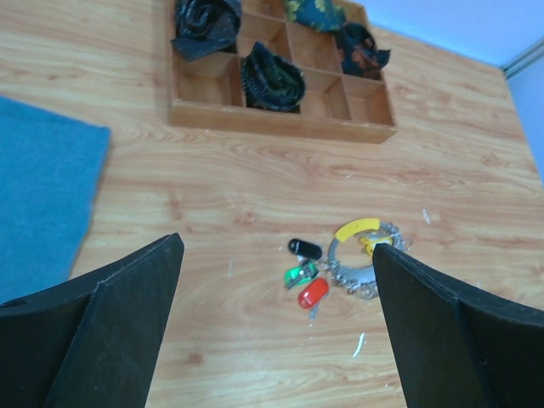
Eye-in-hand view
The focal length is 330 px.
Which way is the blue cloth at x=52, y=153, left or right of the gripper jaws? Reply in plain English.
To grasp the blue cloth at x=52, y=153, the jaws have to slide left.

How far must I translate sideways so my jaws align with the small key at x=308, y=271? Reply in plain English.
The arm's lateral step to align the jaws with the small key at x=308, y=271 is 1.5 in right.

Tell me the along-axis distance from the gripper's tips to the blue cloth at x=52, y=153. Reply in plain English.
Looking down the gripper's axis, the fingertips are behind the blue cloth at x=52, y=153 by 6.7 in.

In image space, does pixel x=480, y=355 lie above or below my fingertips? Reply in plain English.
In the 2D image, pixel x=480, y=355 is below the fingertips.

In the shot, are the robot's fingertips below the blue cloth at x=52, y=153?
Yes.

